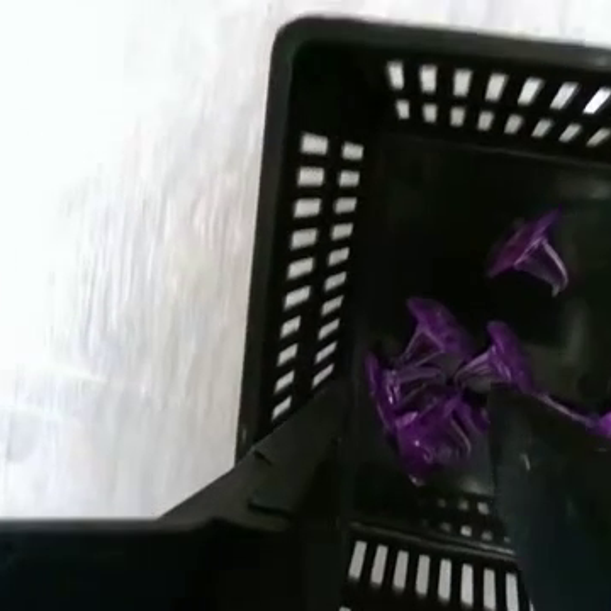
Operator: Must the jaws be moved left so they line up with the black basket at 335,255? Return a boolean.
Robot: true
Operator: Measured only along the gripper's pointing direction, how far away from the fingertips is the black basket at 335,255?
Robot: The black basket at 335,255: 1.8 inches.
